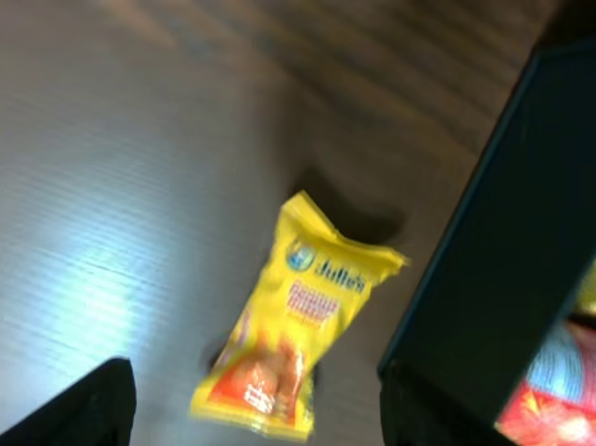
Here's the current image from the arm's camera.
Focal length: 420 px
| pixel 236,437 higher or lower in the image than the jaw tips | lower |
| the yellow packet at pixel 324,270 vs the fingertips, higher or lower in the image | higher |
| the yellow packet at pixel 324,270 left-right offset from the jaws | 3 centimeters right |
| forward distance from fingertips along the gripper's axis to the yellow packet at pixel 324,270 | 9 centimeters |
